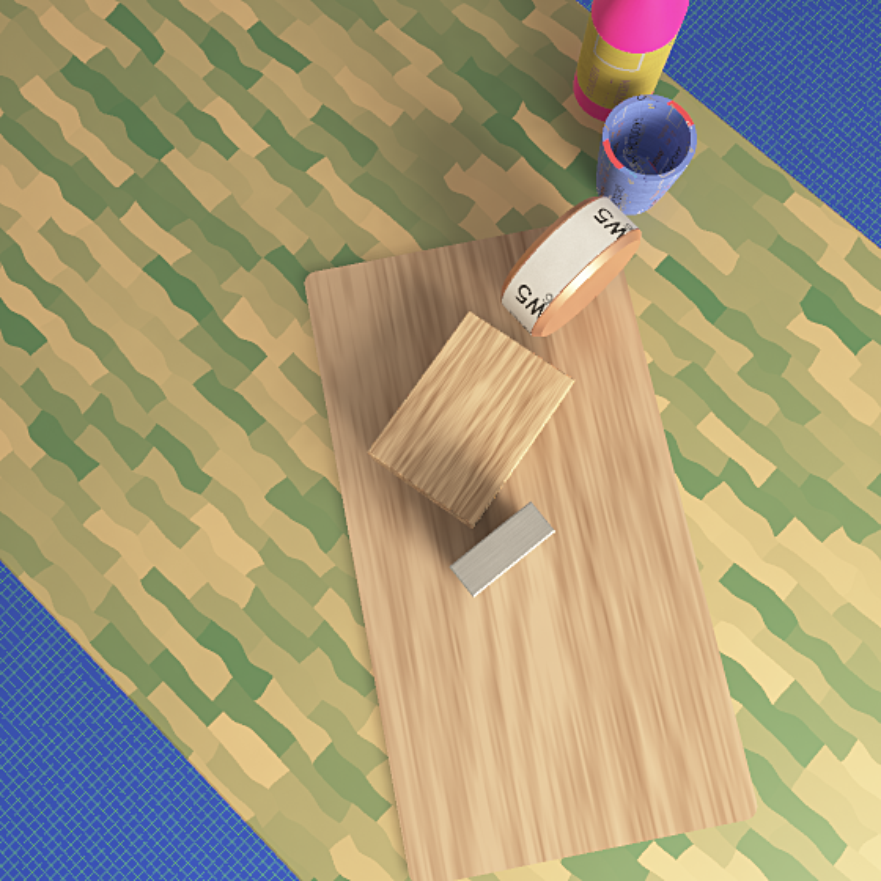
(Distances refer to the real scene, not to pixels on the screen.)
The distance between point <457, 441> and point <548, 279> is 10.5 centimetres.
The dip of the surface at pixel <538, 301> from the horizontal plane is 56°.
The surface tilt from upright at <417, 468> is 90°.
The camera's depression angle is 80°.
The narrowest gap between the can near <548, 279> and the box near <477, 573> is 10.1 centimetres.
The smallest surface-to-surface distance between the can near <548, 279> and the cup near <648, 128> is 1.8 centimetres.
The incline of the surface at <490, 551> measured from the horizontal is 0°.
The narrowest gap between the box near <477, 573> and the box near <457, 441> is 0.9 centimetres.
